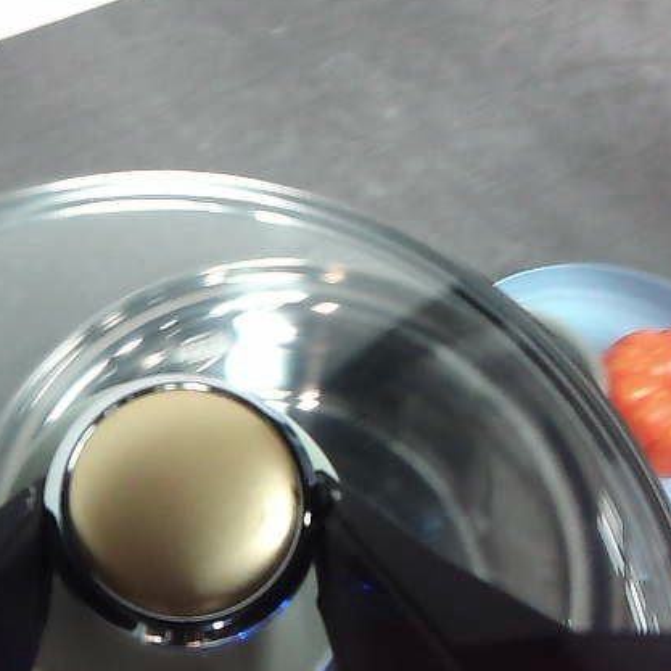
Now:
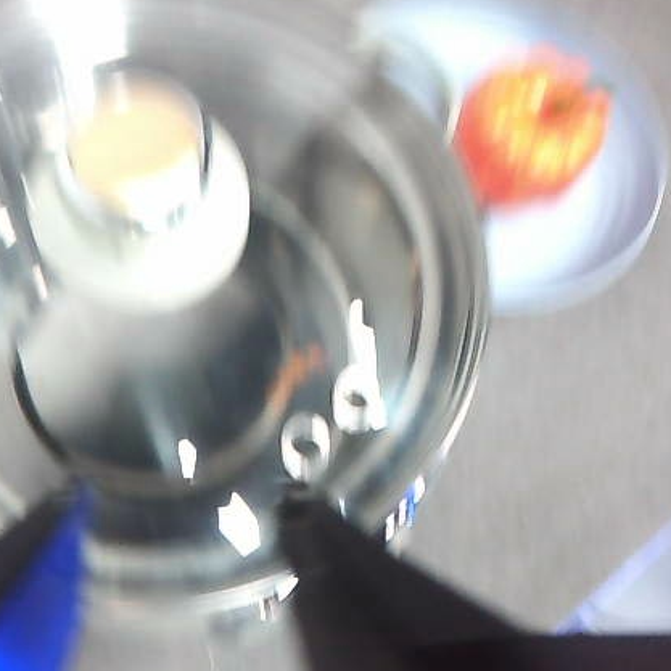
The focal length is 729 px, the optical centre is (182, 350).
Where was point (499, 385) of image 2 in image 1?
hidden
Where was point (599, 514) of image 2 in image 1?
out of view
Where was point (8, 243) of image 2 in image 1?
hidden
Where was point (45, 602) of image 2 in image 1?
on the gripper
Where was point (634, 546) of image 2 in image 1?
out of view
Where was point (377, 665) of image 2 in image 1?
on the gripper
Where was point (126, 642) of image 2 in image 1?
out of view
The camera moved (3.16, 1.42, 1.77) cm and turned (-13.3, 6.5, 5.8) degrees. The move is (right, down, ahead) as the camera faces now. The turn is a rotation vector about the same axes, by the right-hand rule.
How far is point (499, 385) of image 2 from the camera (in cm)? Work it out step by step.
Same point in image 1: hidden, so can't triangulate
Depth ≈ 39.6 cm
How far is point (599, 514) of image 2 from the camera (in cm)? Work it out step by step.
Same point in image 1: out of view, so can't triangulate
Depth ≈ 37.1 cm
